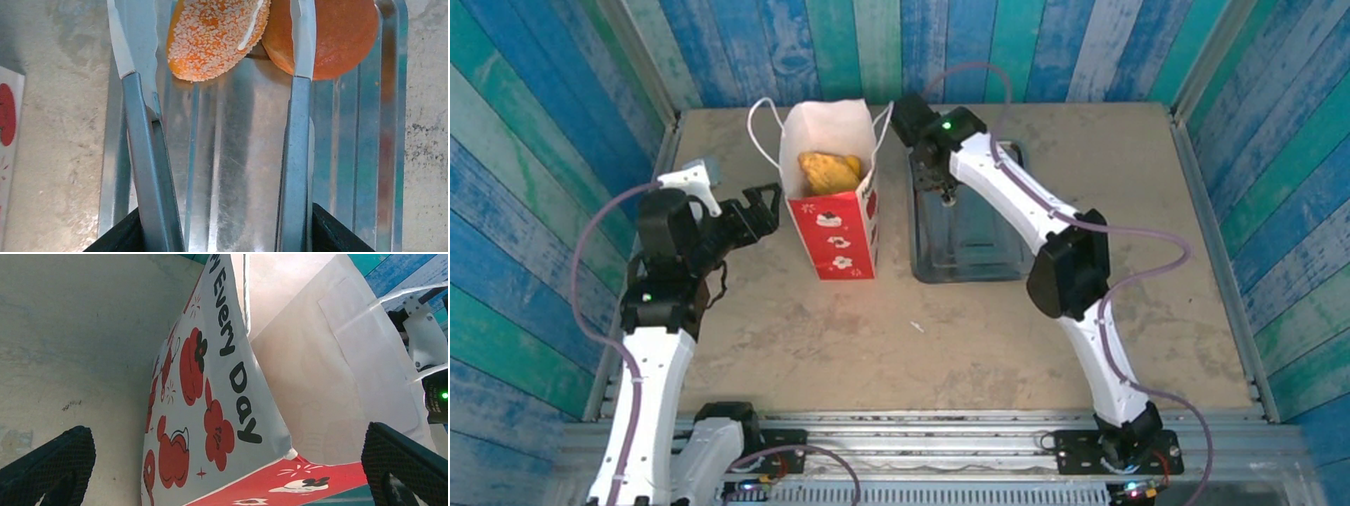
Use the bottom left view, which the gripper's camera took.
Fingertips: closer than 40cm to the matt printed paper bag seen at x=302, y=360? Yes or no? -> Yes.
